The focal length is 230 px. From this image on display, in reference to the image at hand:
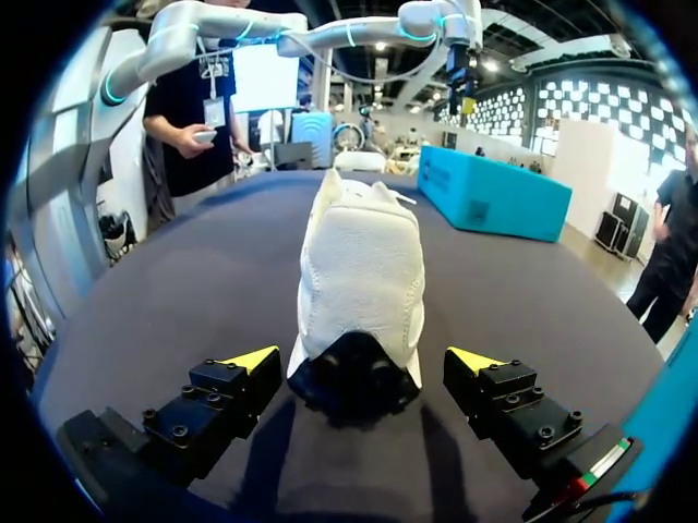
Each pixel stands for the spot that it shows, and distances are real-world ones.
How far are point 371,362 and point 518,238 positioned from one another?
0.46m

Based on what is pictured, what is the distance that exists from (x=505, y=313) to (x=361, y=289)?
0.667 ft

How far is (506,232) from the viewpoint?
40.1 centimetres

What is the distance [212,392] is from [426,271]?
0.828 feet

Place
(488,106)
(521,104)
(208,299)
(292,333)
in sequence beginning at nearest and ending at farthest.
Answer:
(292,333), (208,299), (521,104), (488,106)

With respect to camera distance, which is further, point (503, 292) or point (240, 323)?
point (503, 292)

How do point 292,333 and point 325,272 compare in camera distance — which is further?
point 292,333

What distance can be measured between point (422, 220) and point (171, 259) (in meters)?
0.45

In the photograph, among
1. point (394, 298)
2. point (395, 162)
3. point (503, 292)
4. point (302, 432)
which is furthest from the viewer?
point (395, 162)

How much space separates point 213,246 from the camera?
29.8cm

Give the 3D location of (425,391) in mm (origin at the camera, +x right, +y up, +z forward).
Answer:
(43, -87, 141)

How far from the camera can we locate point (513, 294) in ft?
0.79

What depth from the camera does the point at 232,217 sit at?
1.326 ft

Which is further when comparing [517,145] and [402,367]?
[517,145]

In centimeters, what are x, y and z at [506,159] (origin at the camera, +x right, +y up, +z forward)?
(411.1, 313.5, 518.4)

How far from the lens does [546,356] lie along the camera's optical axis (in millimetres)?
157

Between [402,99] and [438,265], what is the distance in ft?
25.08

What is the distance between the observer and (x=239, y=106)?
4.223ft

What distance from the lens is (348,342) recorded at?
8.8 centimetres

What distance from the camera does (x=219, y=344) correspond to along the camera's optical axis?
0.16 meters

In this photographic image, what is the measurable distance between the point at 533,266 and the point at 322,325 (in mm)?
366

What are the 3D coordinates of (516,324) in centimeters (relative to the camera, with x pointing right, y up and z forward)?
(15.8, -5.9, 19.7)

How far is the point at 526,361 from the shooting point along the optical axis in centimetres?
15.6
